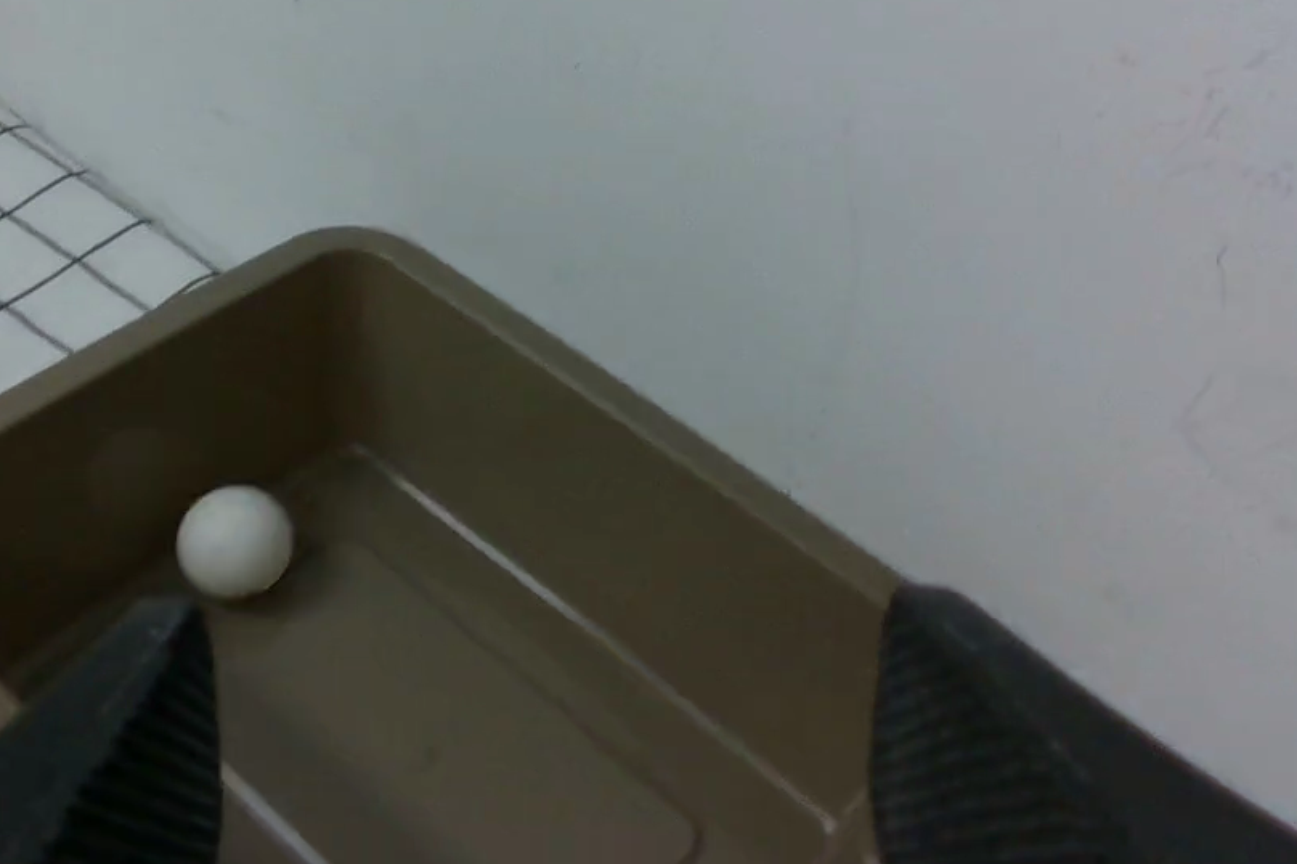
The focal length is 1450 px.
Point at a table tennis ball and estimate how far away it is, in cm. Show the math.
Position in the image: (233, 543)
Endpoints: (182, 568), (286, 516)
Span in the image = √((286 − 182)² + (568 − 516)²) = 116 px
True span ≈ 4.1 cm
Distance from the camera = focal length × true span / span in the image = 1450 × 4.1 / 116 = 51.2 cm
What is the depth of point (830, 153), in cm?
39.8
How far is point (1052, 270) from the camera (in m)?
0.369
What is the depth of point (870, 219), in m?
0.401
